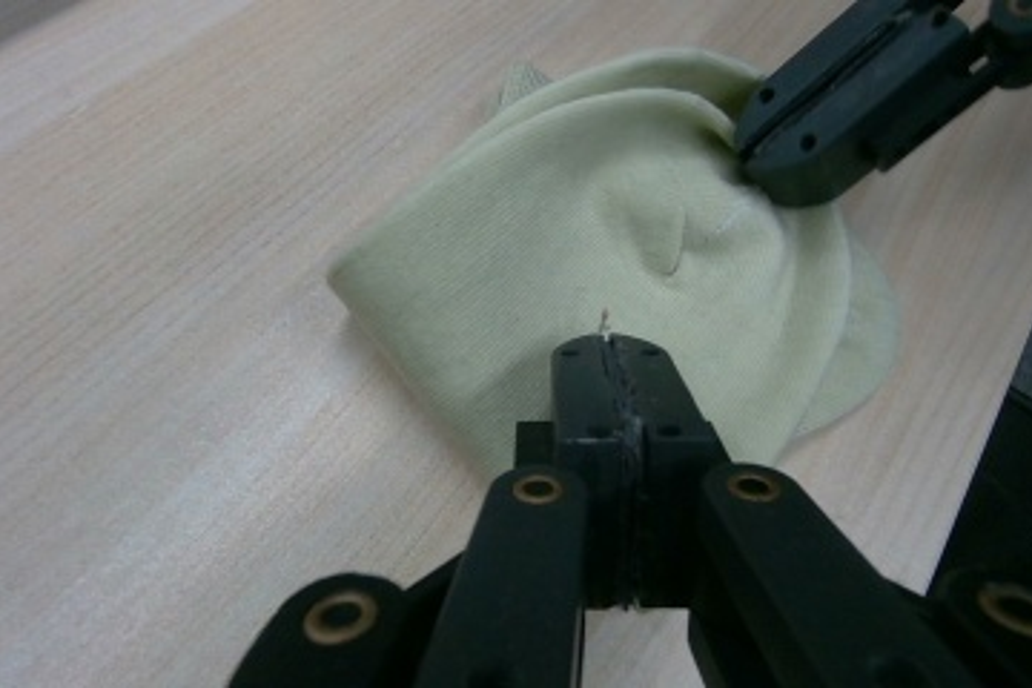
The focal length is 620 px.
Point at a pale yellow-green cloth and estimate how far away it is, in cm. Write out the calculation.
Pixel: (589, 213)
Edge pixels: (437, 408), (754, 190)
Size in pixels = √((754 - 437)² + (408 - 190)²) = 385 px
True size ≈ 7.7 cm
Depth = focal length × true size / size in pixels = 620 × 7.7 / 385 = 12.4 cm
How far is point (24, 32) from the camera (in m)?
0.129
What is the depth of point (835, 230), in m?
0.130
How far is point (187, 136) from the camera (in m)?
0.127
